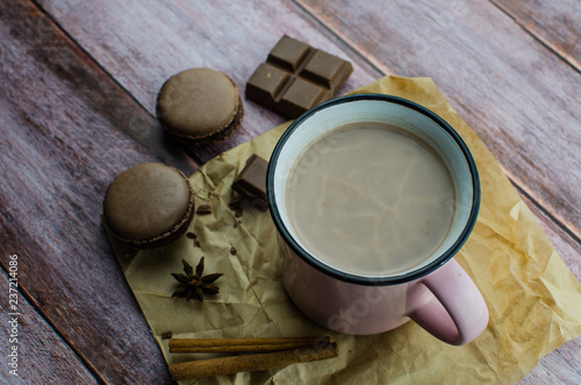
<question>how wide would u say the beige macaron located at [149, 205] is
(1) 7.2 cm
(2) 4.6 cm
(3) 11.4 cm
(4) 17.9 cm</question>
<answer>2</answer>
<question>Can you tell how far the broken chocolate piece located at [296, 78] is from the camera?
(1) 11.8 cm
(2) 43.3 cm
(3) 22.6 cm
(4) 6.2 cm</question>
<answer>2</answer>
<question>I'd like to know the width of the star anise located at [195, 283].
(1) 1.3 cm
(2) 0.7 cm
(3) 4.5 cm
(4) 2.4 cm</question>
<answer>4</answer>
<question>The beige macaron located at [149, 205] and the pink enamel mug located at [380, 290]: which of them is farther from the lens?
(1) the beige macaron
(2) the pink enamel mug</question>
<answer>1</answer>
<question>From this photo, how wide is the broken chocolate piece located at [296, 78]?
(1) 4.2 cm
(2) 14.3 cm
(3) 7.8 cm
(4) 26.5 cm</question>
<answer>1</answer>
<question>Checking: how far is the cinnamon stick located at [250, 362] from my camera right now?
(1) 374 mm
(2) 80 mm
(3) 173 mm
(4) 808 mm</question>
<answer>1</answer>
